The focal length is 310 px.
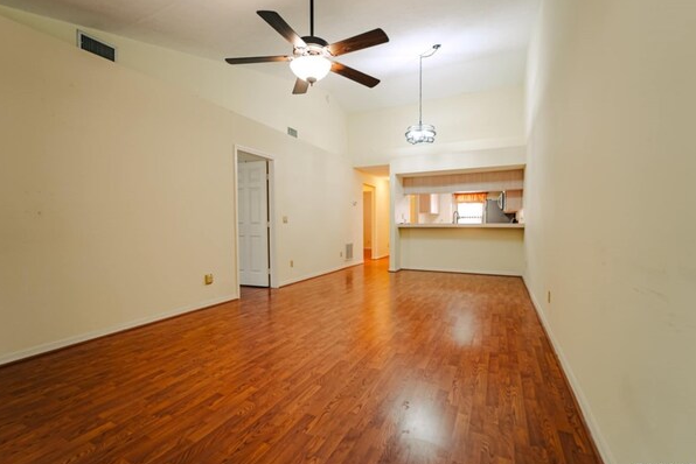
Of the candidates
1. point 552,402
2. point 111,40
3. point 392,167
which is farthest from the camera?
point 392,167

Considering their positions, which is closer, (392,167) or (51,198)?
(51,198)

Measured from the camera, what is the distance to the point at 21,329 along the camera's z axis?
8.21ft

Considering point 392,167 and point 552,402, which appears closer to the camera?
point 552,402

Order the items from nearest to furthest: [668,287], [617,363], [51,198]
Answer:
1. [668,287]
2. [617,363]
3. [51,198]

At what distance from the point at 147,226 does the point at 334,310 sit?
7.56 ft

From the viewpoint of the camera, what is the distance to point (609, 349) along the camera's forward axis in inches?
56.7

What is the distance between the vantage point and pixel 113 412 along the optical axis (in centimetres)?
185

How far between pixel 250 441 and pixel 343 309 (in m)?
2.40

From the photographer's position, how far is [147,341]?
294cm

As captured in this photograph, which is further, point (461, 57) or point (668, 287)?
point (461, 57)

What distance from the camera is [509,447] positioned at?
1.53 m

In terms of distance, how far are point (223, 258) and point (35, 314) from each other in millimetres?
1972

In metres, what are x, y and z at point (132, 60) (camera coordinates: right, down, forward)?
(-2.31, -1.84, 3.39)

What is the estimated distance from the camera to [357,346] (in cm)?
277

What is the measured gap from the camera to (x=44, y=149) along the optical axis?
2631mm

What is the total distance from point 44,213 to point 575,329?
415cm

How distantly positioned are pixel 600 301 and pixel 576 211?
0.73 metres

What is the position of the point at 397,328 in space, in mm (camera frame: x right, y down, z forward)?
(517, 1004, 3250)

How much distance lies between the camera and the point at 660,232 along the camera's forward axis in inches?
40.0

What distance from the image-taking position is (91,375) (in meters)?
2.28

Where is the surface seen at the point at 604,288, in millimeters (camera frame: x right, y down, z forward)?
(1260, 279, 1533)

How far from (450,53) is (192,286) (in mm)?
5099
